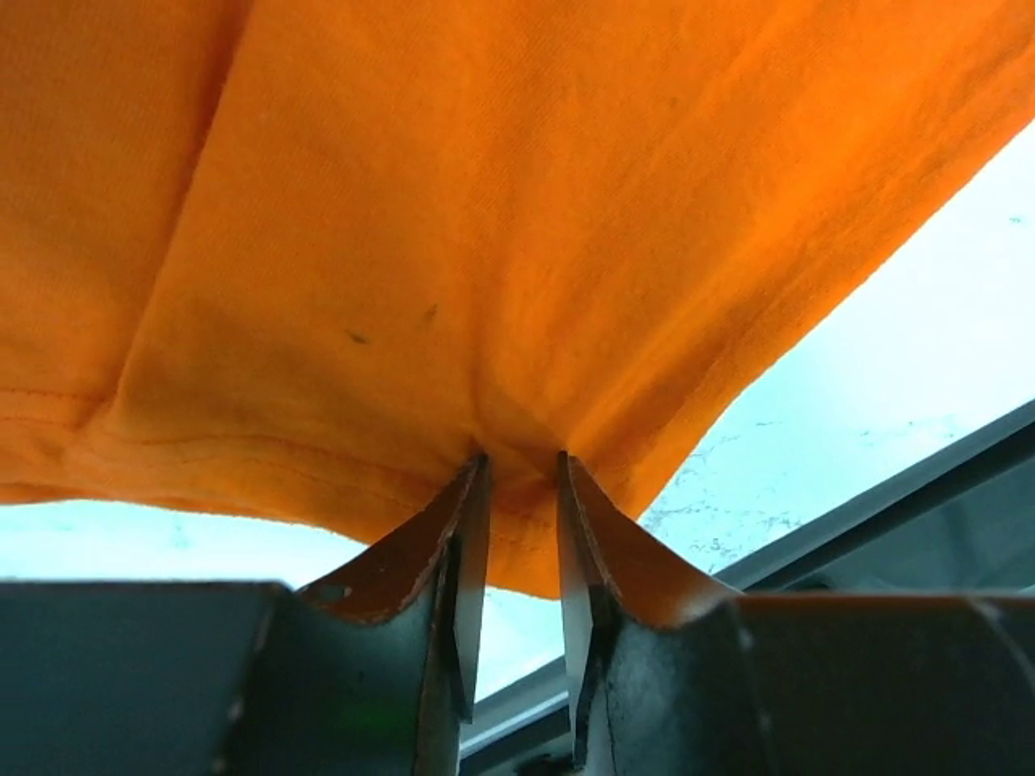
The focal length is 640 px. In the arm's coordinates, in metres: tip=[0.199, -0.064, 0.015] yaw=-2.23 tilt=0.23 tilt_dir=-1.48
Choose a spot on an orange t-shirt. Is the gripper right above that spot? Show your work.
Orange t-shirt: pixel (485, 210)
Spot straight below the gripper: (519, 466)
Error right in the image ≈ -0.005 m
Error up in the image ≈ 0.063 m
Image right, in the arm's axes = (cos(yaw), sin(yaw)) = (cos(-2.23), sin(-2.23)) = (-0.612, -0.790)
Image up, in the arm's axes = (-sin(yaw), cos(yaw)) = (0.790, -0.612)
Move = error right × image right + error up × image up = -0.005 × (-0.612, -0.790) + 0.063 × (0.790, -0.612) = (0.053, -0.035) m
Goal = tip + move = (0.199, -0.064) + (0.053, -0.035) = (0.252, -0.099) m
Length of the move = √(0.053² + (-0.035)²) = 0.064 m
Lined up (within 0.02 m)? 0.064 ≥ 0.02, so no
